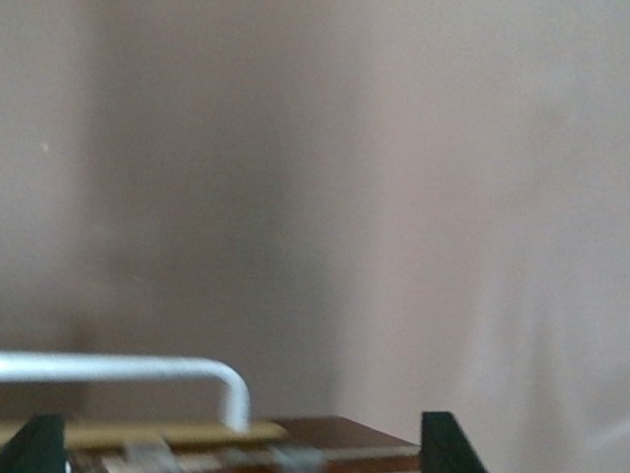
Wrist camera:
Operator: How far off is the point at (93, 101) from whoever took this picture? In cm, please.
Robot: 39.7 cm
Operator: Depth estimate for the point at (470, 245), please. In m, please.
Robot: 0.543 m
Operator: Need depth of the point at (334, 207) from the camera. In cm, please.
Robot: 48.1 cm
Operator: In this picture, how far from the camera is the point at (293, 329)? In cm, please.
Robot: 46.2 cm
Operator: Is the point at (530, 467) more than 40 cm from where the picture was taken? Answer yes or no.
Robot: yes
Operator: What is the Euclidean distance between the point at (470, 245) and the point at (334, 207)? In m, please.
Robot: 0.138 m
